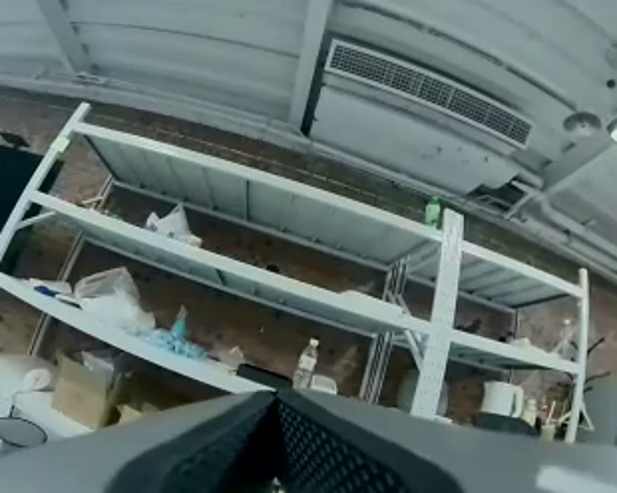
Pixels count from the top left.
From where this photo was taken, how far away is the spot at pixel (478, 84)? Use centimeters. 153.9 cm.
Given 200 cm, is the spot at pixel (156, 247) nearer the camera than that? Yes.
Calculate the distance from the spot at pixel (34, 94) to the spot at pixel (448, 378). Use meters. 3.878 m.
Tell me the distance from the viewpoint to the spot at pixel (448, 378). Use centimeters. 172.9 cm.
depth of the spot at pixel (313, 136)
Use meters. 1.892 m.
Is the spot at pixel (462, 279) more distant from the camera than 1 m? Yes.
